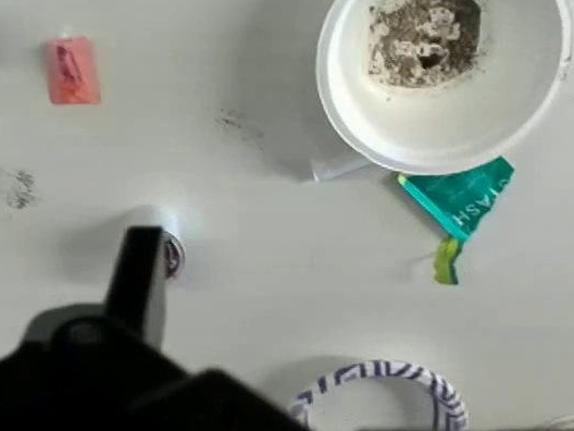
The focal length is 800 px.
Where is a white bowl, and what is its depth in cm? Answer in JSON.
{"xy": [435, 131], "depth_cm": 53.2}
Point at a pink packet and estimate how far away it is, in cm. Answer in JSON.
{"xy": [73, 84], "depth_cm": 53.0}
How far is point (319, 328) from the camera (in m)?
0.630
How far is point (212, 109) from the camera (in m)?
0.548
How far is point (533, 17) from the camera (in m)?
0.492
